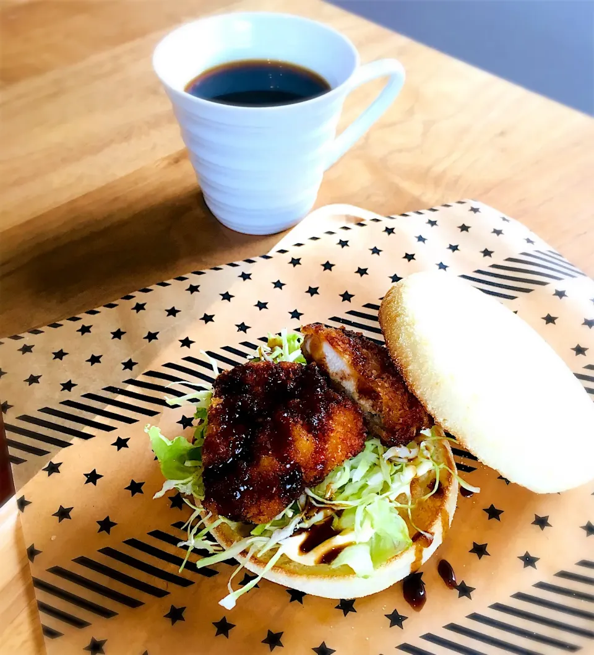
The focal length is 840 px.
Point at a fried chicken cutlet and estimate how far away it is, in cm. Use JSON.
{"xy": [275, 438], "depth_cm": 29.7}
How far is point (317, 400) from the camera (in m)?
0.30
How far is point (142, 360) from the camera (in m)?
0.37
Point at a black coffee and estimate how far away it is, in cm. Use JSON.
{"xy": [257, 83], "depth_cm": 37.9}
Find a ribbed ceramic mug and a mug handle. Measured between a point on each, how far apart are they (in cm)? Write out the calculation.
Ribbed ceramic mug: pixel (266, 138), depth ≈ 34.7 cm
Mug handle: pixel (373, 108), depth ≈ 39.4 cm
Difference in the image plane ≈ 5.5 cm
Depth difference = 39.4 - 34.7 = 4.7 cm
Straight-line distance = √(difference in the image plane² + depth difference²) = √(5.5² + 4.7²) = 7.2 cm
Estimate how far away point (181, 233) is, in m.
0.42
